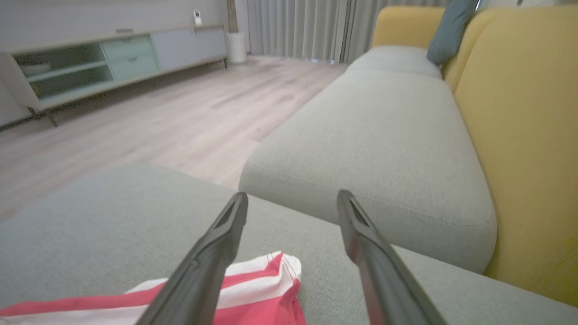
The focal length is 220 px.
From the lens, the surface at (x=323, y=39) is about 318.7cm away.
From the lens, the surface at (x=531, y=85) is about 45.5cm away.
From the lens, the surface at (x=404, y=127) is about 61.5cm away.
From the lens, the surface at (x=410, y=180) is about 44.9cm away.
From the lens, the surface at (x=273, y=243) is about 30.3cm away.
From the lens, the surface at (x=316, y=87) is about 220.6cm away.
